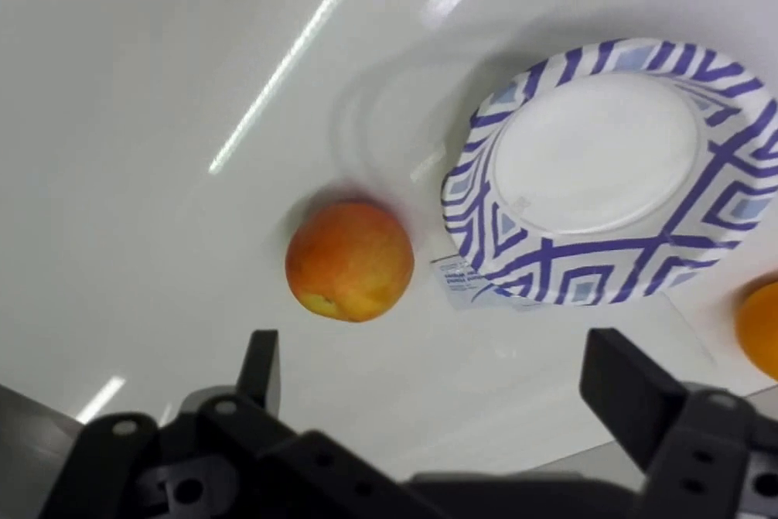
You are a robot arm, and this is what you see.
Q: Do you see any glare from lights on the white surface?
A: Yes, there are bright streaks of reflected light on the glossy white surface.
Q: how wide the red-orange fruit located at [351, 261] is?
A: 7.9 centimeters.
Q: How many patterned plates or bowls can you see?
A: There is one patterned plate or bowl.
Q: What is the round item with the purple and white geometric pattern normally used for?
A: It looks like a disposable plate or bowl, which is normally used for serving food.
